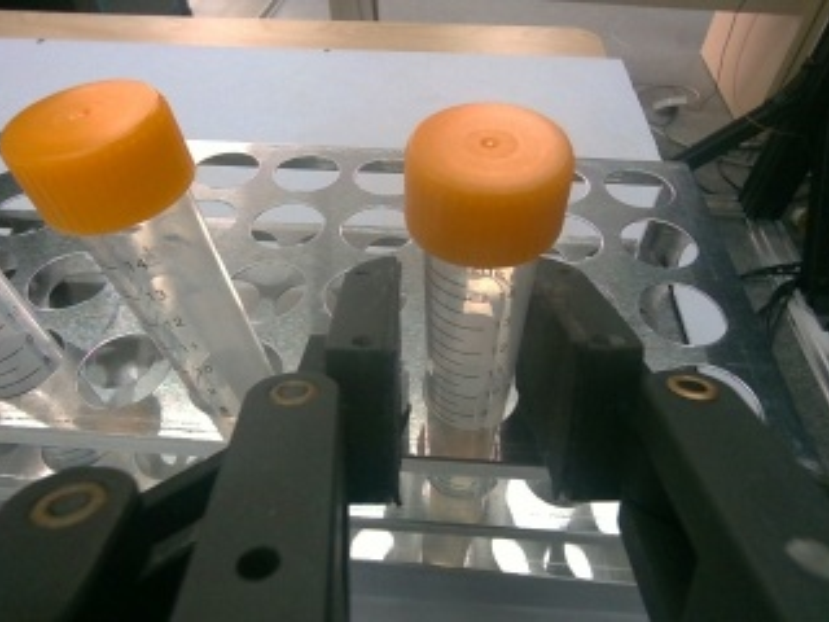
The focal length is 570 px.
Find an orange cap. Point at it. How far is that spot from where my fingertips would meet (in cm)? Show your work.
Where the fingertips would meet: pixel (463, 343), depth ≈ 11.2 cm
Orange cap: pixel (94, 149), depth ≈ 6.5 cm
Forward = object depth - fingertip depth = 6.5 - 11.2 = -4.7 cm
Right of the fingertips ≈ -4.7 cm
Down from the fingertips ≈ -2.5 cm
Total distance = √(forward² + right² + down²) = √((-4.7)² + (-4.7)² + (-2.5)²) = 7.1 cm
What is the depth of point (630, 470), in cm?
7.9
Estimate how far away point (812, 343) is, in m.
1.103
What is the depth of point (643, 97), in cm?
173.9
